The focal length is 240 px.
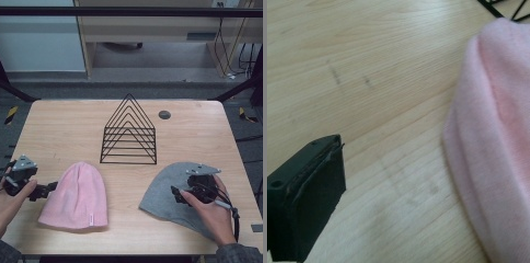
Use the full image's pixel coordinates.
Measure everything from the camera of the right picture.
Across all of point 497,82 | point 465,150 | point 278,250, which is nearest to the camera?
point 278,250

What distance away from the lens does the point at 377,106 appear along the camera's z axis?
7.36 inches

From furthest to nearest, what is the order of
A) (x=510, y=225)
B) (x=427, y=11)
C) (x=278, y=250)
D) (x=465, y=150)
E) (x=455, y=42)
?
(x=427, y=11), (x=455, y=42), (x=465, y=150), (x=510, y=225), (x=278, y=250)

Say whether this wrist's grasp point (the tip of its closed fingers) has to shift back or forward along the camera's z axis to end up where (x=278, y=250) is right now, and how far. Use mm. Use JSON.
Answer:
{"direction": "back", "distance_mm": 45}

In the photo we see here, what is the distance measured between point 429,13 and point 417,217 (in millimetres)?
192

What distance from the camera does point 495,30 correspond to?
212 millimetres

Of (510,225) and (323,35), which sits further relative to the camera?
(323,35)

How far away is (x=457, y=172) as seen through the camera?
159mm

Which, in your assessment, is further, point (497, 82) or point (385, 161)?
point (497, 82)

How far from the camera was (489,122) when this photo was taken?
17.5 centimetres

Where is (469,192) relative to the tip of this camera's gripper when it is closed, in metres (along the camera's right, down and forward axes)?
(0.027, 0.033, 0.040)

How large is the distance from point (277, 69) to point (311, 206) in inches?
6.83

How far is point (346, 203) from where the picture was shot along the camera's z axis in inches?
6.09

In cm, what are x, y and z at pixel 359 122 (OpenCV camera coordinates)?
(-2.9, -0.7, 18.2)

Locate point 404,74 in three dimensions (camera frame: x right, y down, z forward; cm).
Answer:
(0.5, -4.7, 20.0)

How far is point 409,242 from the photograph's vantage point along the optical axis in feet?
0.46

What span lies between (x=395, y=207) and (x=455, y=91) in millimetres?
101

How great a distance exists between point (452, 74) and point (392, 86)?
0.170 ft

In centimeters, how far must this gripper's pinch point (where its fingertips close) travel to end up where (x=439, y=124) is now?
6.7

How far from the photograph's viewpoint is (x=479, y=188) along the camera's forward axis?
15.2cm

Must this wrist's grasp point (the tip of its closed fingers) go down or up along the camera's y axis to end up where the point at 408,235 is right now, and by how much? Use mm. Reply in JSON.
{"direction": "down", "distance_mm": 55}

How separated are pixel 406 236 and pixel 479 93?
0.394ft

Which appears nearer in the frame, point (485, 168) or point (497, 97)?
point (485, 168)

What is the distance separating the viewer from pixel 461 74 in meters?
0.20

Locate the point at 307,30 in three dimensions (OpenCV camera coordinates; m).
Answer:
(-0.084, -0.095, 0.231)

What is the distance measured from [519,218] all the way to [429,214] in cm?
5.7

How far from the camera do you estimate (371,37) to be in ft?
0.73
